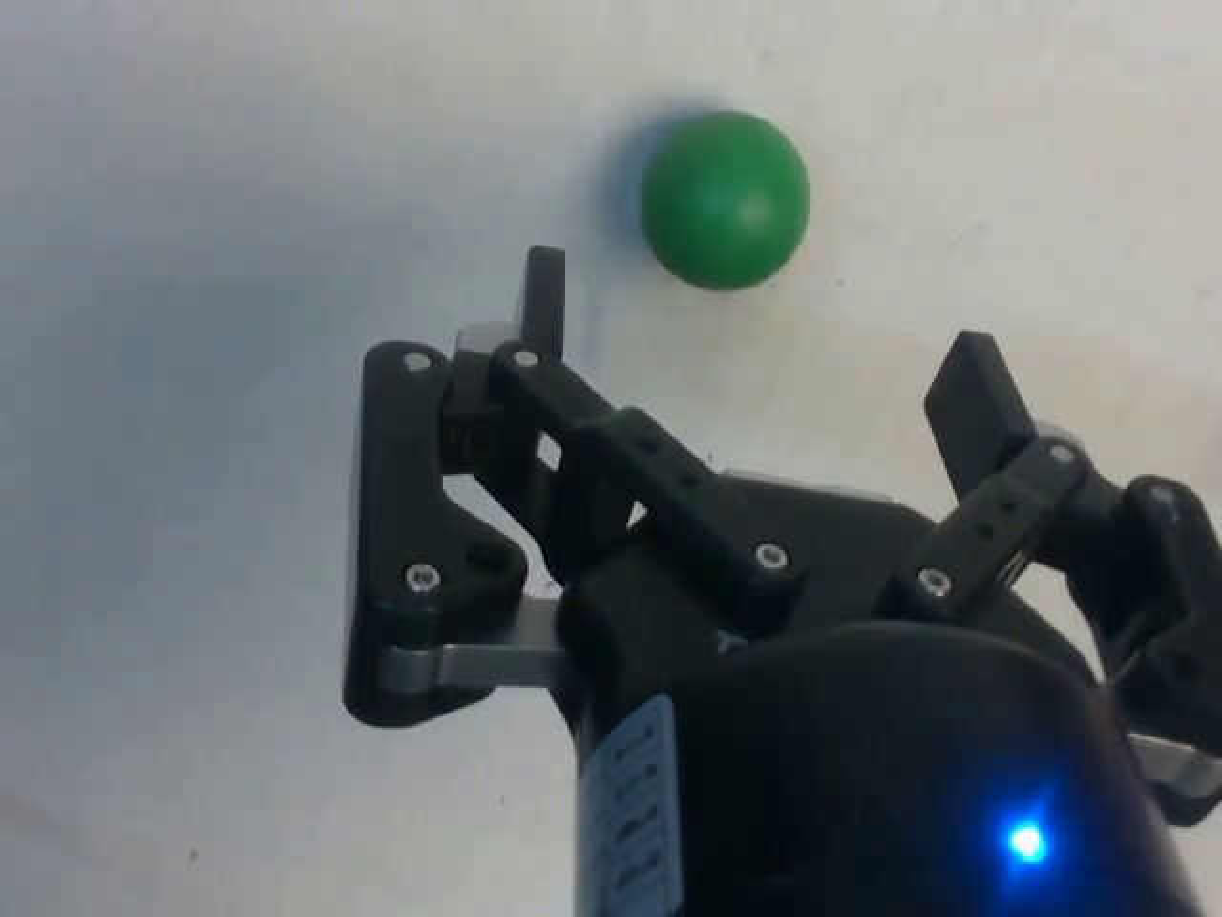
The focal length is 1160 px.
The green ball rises 4 cm from the table.
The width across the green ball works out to 4 cm.
